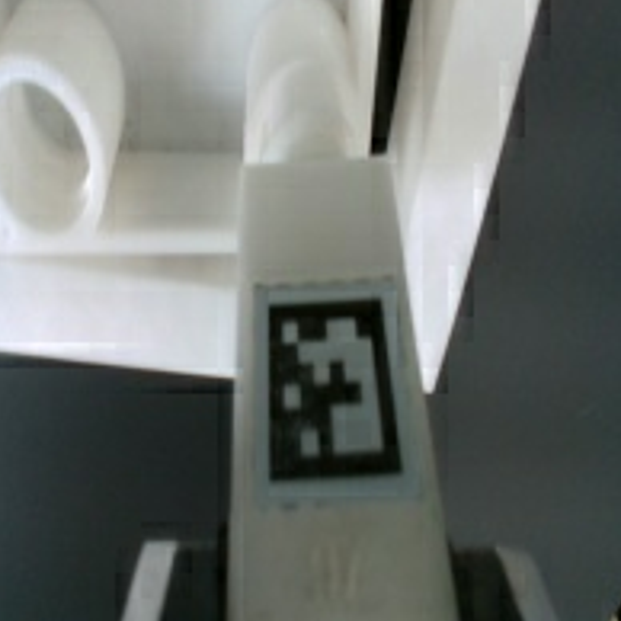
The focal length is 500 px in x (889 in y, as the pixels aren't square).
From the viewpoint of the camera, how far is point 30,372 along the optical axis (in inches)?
7.39

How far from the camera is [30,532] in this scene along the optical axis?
0.726ft

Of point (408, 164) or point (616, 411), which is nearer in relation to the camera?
point (408, 164)

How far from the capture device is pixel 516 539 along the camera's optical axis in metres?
0.252

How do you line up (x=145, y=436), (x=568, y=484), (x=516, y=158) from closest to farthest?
(x=516, y=158)
(x=145, y=436)
(x=568, y=484)

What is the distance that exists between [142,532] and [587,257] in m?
0.194

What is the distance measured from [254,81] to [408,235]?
0.050m

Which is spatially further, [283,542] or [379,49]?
[379,49]

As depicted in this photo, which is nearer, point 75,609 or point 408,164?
point 408,164

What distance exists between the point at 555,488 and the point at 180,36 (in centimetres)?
20.0

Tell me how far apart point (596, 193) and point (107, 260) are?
163 millimetres

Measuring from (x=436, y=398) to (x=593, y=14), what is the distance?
96 millimetres

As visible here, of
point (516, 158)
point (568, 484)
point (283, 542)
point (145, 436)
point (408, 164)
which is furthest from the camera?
point (568, 484)

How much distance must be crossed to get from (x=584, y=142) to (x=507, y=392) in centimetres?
6.6

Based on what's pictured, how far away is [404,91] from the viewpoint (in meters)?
0.152

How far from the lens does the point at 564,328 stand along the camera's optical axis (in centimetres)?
20.2

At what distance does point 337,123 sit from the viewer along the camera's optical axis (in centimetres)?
10.3

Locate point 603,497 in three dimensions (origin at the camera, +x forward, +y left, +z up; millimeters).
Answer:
(245, -140, -50)

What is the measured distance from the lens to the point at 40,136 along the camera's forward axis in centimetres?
14.7

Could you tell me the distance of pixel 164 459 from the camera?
211 millimetres

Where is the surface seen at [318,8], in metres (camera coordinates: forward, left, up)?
(0.138, -0.002, 0.046)

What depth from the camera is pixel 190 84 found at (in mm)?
150

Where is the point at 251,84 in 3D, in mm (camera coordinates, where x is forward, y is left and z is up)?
(138, 16, 35)
